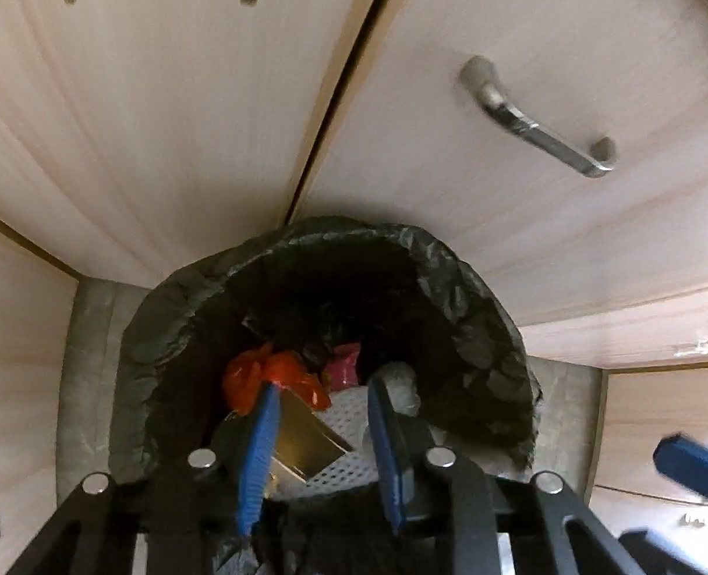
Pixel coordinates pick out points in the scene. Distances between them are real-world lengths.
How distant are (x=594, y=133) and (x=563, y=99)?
22 millimetres

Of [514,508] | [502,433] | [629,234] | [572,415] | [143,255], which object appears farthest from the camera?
[572,415]

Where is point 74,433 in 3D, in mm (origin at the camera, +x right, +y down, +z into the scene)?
(-517, 268, 473)

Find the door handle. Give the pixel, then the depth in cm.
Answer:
[541,131], 9.3 cm

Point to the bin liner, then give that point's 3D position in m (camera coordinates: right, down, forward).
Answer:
(471, 312), at (0.073, 0.015, 0.214)

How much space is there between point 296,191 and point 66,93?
13.6cm

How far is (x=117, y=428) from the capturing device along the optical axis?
13.0cm

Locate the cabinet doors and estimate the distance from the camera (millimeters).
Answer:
(192, 108), 124 millimeters

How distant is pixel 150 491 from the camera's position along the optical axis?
0.06 meters

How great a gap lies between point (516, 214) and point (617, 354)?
26.00 inches

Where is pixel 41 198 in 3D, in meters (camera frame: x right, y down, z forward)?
(-0.257, -0.080, 0.206)

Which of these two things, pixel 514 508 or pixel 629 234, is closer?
pixel 514 508

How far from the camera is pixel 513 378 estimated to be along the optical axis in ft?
0.69

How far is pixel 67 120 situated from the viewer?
0.12m

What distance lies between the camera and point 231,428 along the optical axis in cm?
9.0

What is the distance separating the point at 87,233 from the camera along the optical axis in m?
0.29

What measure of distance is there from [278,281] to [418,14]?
165 millimetres

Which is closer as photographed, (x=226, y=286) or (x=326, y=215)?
(x=226, y=286)

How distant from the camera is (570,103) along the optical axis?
95 millimetres

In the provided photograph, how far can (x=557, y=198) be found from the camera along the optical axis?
15.3 cm
